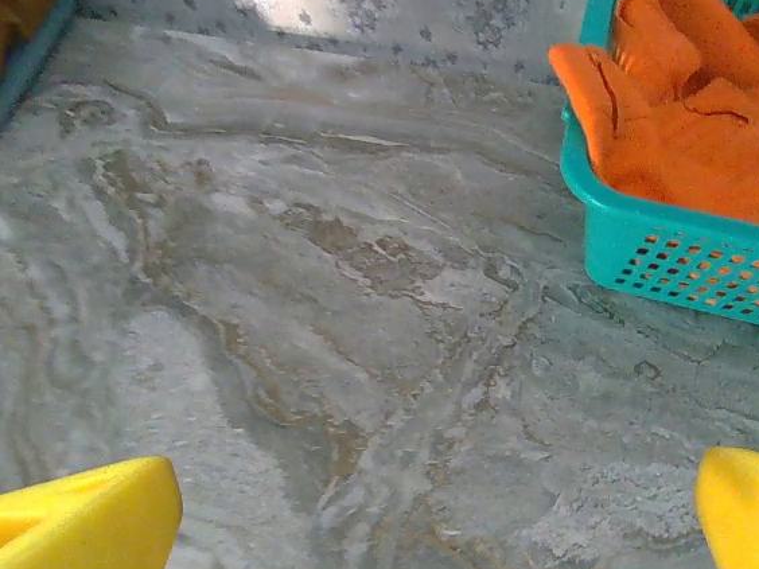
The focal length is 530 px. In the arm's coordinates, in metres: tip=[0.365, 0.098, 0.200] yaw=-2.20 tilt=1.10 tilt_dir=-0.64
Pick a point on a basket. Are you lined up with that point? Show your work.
Basket: pixel (700, 260)
Spot straight below the gripper: below the picture
Offset right in the picture ≈ 0.139 m
Offset up in the picture ≈ 0.142 m
Picture right, in the arm's axes = (cos(yaw), sin(yaw)) = (cos(-2.20), sin(-2.20)) = (-0.589, -0.808)
Picture up, in the arm's axes = (-sin(yaw), cos(yaw)) = (0.808, -0.589)
Move = offset right × picture right + offset up × picture up = 0.139 × (-0.589, -0.808) + 0.142 × (0.808, -0.589) = (0.033, -0.196) m
Target = tip + move = (0.365, 0.098) + (0.033, -0.196) = (0.398, -0.098) m
Distance to move = √(0.033² + (-0.196)²) = 0.199 m
Lined up (within 0.02 m)? 0.199 ≥ 0.02, so no
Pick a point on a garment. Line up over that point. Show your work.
Garment: pixel (727, 92)
Spot straight below the gripper: below the picture
Offset right in the picture ≈ 0.202 m
Offset up in the picture ≈ 0.285 m
Picture right, in the arm's axes = (cos(yaw), sin(yaw)) = (cos(-2.20), sin(-2.20)) = (-0.589, -0.808)
Picture up, in the arm's axes = (-sin(yaw), cos(yaw)) = (0.808, -0.589)
Move = offset right × picture right + offset up × picture up = 0.202 × (-0.589, -0.808) + 0.285 × (0.808, -0.589) = (0.111, -0.331) m
Target = tip + move = (0.365, 0.098) + (0.111, -0.331) = (0.476, -0.233) m
Distance to move = √(0.111² + (-0.331)²) = 0.349 m
Lined up already (within 0.02 m)? 0.349 ≥ 0.02, so no
